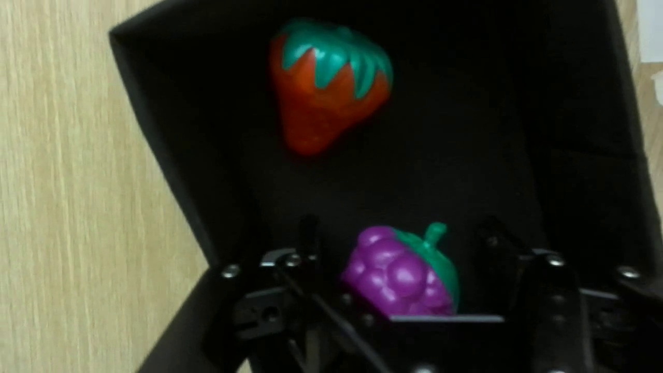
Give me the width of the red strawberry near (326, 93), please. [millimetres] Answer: about 39 mm
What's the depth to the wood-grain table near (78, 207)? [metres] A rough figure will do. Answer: about 0.18 m
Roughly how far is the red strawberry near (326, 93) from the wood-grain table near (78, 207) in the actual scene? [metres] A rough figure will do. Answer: about 0.14 m
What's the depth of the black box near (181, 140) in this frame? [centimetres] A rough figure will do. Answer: about 12 cm
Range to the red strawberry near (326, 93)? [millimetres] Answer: about 118 mm
